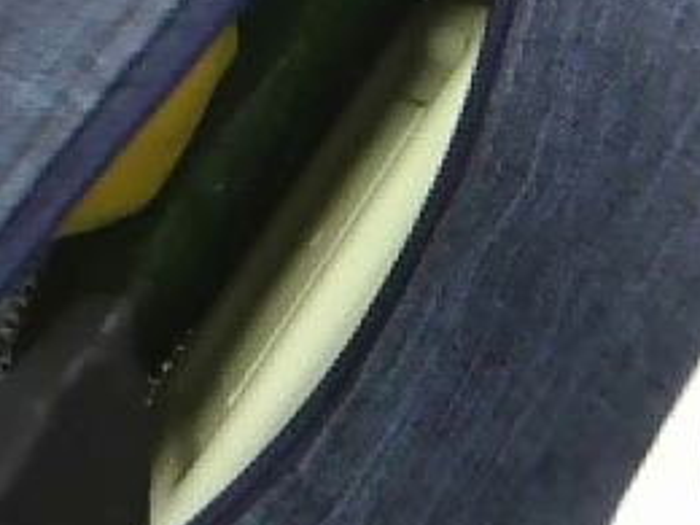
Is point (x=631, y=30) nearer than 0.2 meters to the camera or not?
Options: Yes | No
Yes
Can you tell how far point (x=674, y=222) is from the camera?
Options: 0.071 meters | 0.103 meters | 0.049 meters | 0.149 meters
0.149 meters
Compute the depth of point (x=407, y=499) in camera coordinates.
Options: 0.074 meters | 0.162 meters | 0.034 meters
0.162 meters
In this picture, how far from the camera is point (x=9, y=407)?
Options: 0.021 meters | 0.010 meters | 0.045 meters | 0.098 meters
0.098 meters
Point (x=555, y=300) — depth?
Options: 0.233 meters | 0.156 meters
0.156 meters
